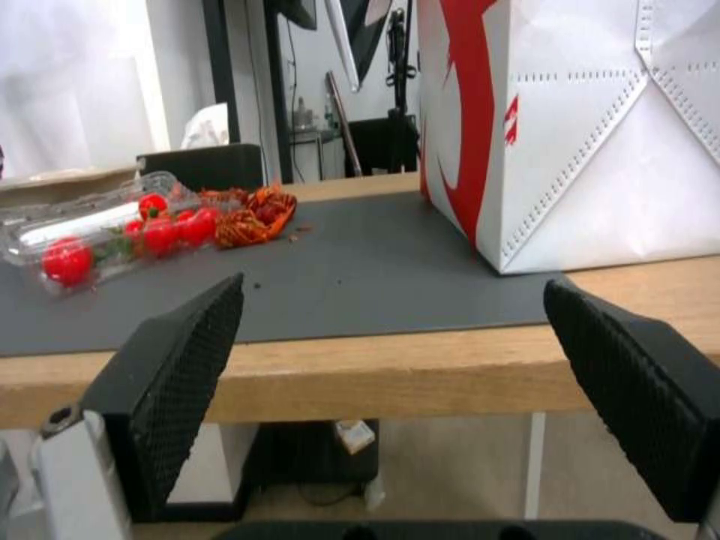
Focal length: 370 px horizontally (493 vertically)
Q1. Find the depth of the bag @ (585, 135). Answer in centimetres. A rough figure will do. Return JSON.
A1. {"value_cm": 23}

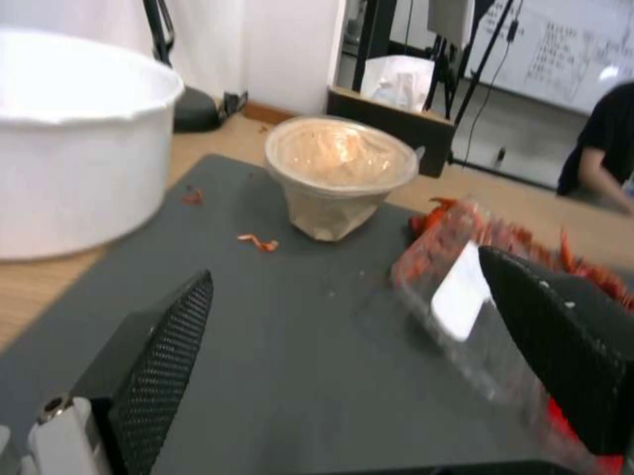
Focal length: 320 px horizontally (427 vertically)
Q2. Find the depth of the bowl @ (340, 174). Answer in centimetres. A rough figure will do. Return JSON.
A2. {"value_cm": 40}

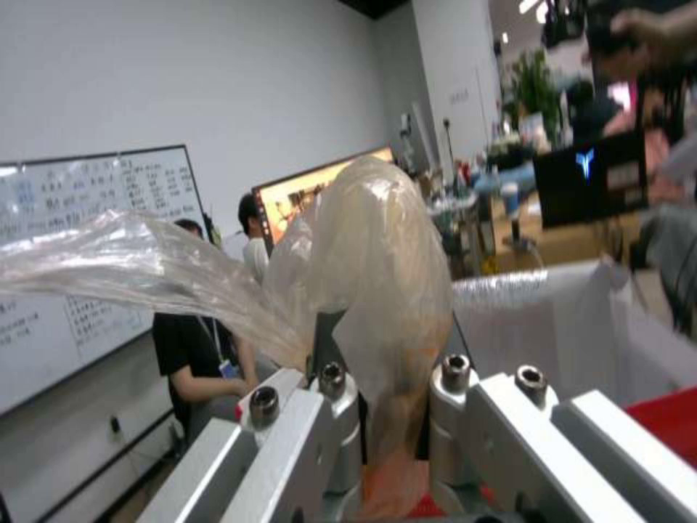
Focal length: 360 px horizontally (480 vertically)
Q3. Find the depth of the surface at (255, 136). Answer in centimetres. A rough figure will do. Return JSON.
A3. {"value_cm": 338}

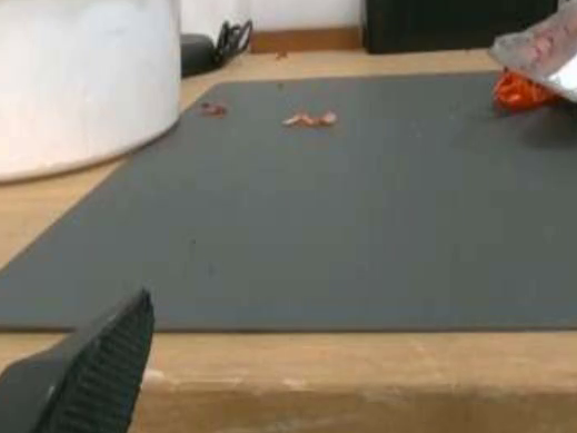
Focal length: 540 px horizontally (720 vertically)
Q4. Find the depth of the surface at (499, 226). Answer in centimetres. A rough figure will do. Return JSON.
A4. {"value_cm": 23}

